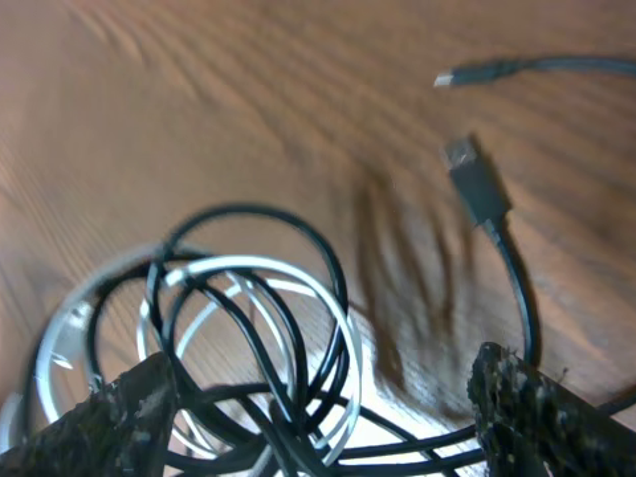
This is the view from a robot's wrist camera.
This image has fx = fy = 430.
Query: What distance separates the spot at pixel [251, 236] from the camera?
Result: 0.260 meters
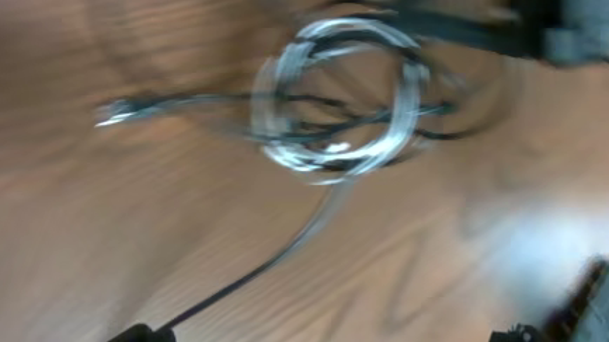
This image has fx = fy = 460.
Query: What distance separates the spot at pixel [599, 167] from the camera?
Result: 0.659 meters
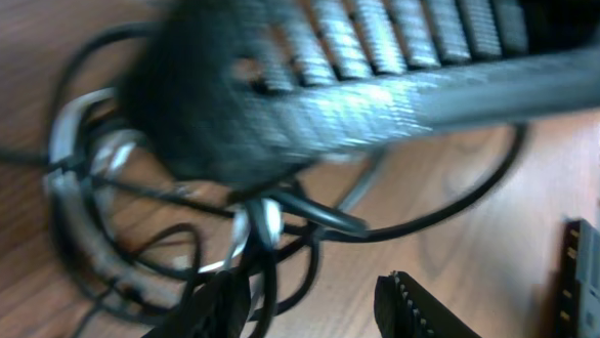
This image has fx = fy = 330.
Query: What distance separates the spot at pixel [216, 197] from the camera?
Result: 0.267 meters
